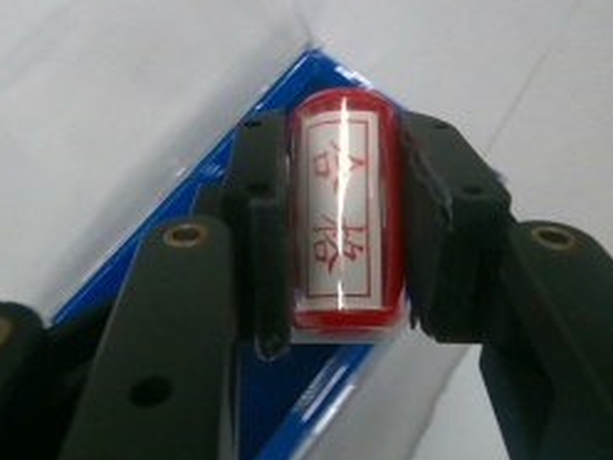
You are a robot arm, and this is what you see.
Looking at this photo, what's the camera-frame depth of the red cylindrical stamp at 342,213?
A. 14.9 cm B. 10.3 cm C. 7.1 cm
B
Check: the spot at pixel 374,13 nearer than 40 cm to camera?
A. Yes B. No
A
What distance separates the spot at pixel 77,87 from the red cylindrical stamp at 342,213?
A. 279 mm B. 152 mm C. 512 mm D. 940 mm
B
